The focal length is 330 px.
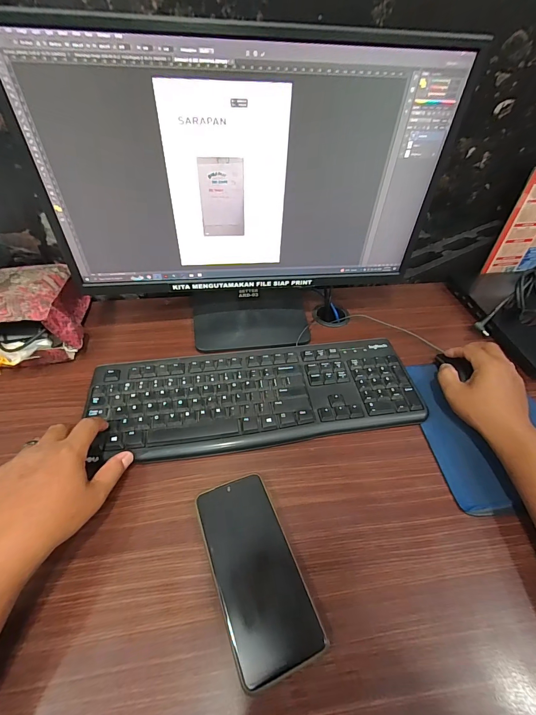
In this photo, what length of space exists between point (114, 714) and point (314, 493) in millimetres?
241

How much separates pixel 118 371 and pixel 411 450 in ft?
1.327

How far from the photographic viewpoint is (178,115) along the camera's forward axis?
0.351 meters

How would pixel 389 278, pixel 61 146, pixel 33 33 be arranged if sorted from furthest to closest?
pixel 389 278, pixel 61 146, pixel 33 33

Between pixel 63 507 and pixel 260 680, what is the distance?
0.216 metres

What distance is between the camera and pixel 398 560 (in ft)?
1.076

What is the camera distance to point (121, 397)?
428mm

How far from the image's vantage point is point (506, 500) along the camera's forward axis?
0.367 metres

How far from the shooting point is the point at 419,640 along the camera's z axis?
0.287 m

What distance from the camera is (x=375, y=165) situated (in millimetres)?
415

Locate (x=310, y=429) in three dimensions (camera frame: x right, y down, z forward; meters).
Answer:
(0.053, 0.091, 0.412)

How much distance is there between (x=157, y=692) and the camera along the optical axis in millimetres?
260

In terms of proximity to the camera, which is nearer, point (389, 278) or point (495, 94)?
point (495, 94)

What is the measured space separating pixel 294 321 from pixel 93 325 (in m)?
0.338

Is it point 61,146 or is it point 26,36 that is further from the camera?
point 61,146

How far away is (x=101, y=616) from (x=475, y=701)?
0.319 m

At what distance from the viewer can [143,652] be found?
27.6cm

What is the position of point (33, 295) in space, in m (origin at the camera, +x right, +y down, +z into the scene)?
(-0.329, -0.087, 0.460)

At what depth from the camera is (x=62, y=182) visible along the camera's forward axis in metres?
0.381

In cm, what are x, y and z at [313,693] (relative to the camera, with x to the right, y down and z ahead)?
(3.6, 26.9, 26.3)

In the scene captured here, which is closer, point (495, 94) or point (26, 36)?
point (26, 36)

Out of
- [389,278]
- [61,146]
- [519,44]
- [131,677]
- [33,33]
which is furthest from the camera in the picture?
[389,278]

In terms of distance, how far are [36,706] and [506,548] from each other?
17.28 inches
